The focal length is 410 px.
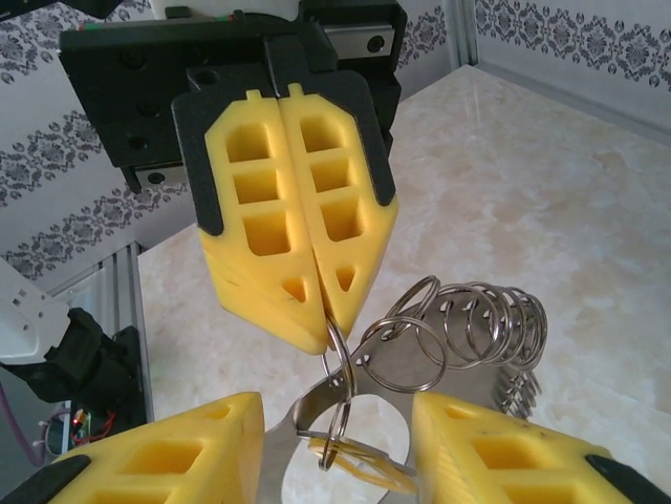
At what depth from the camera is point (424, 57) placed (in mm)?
790

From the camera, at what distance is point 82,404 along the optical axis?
490mm

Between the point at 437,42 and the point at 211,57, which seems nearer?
the point at 211,57

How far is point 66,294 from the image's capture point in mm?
730

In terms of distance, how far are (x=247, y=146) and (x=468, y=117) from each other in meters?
0.640

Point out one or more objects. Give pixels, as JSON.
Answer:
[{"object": "keyring", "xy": [472, 320]}]

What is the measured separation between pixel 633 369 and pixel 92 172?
0.764 m

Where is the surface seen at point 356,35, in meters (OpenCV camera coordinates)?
(0.007, -0.074, 0.136)

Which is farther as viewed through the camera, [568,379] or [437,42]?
[437,42]

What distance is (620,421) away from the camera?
1.103 ft

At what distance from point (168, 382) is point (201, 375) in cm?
5.0

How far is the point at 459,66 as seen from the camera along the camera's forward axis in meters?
0.814

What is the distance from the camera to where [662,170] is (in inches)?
18.82

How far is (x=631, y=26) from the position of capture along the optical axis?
507 mm

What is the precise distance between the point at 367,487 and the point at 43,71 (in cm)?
66.6

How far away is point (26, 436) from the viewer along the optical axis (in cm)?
54.8

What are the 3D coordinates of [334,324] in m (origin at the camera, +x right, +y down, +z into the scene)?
(0.000, 0.017, 0.101)

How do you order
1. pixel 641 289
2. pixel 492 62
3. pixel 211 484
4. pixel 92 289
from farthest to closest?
pixel 492 62 > pixel 92 289 > pixel 641 289 > pixel 211 484
